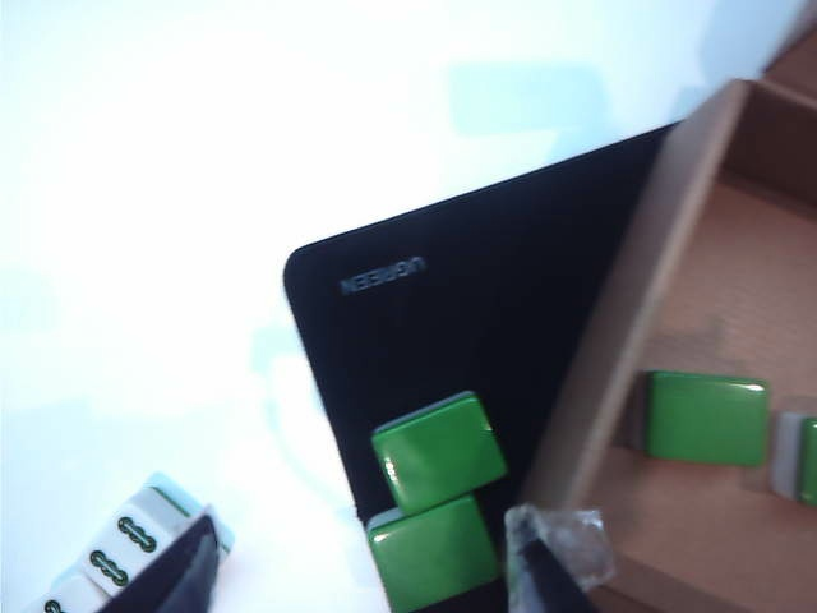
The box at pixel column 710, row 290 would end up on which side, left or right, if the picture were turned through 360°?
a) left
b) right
b
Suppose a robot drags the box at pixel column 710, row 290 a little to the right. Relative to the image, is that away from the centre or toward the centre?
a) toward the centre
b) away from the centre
b
